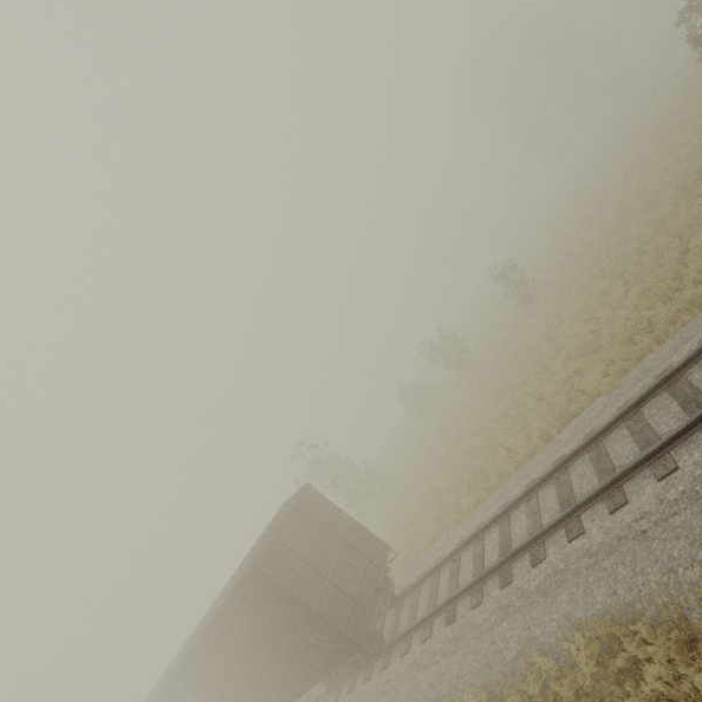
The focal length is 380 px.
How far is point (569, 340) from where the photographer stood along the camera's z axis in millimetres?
14736

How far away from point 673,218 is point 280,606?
17.6 metres

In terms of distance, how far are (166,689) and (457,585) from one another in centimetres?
1319

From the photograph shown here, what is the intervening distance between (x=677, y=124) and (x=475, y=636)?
24.4m

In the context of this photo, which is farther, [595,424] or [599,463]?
[595,424]

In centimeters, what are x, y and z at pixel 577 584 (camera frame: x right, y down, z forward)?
(414, 426, 706)

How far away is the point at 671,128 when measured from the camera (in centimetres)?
2000

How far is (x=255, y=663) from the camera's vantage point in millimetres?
12268

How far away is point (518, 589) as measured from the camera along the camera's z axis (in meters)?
8.16

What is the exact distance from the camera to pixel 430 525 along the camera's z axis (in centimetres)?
1465

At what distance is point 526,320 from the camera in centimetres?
2182

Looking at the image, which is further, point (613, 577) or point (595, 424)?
point (595, 424)

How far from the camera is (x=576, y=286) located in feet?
58.0

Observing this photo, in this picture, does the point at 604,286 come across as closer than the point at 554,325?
Yes

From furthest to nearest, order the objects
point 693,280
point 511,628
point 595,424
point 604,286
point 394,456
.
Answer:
point 394,456
point 604,286
point 693,280
point 595,424
point 511,628

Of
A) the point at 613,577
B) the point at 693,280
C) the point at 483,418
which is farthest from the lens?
the point at 483,418

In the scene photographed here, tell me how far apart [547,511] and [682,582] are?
3.32 m

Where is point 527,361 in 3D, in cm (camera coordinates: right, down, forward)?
(805, 45, 1731)

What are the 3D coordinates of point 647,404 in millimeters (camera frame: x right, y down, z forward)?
(6262, 1133, 8084)
